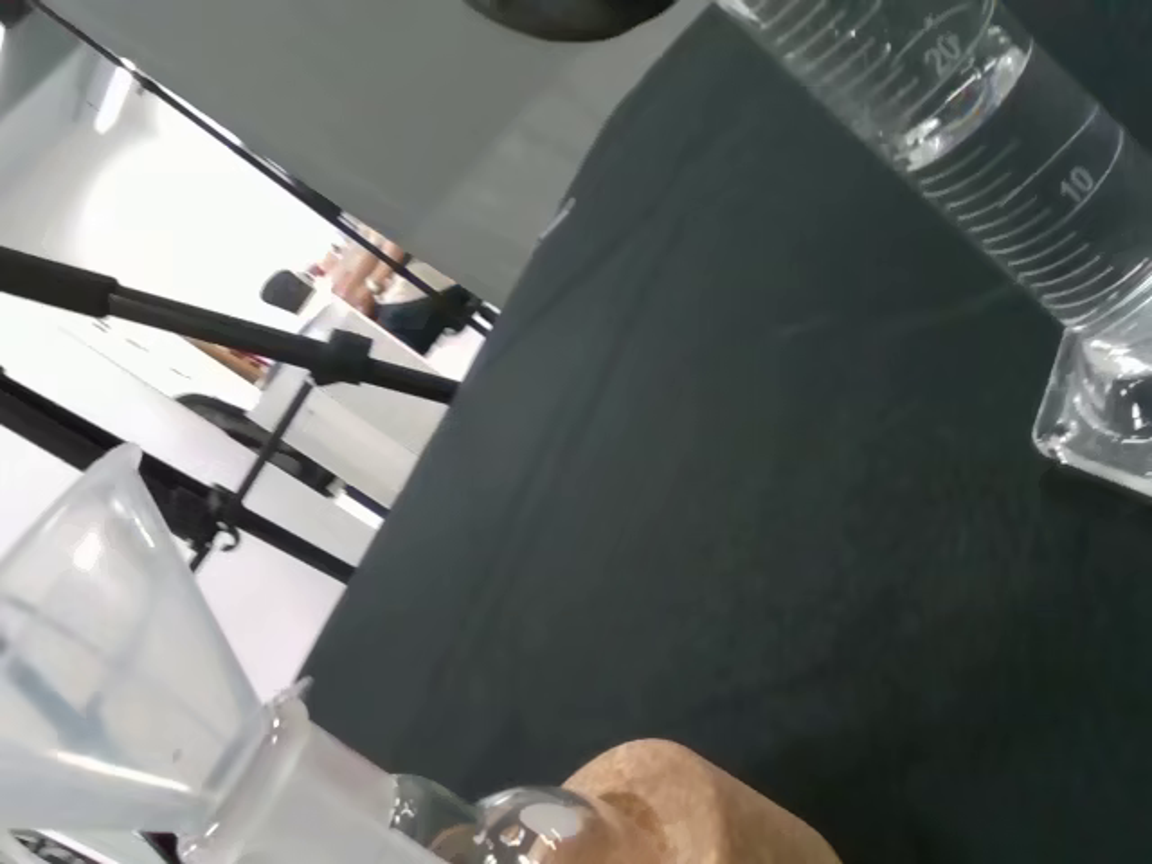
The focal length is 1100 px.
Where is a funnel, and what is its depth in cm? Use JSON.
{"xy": [130, 702], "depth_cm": 14.8}
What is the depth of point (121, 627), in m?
0.148
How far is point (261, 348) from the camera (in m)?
0.750
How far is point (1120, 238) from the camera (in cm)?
16.8
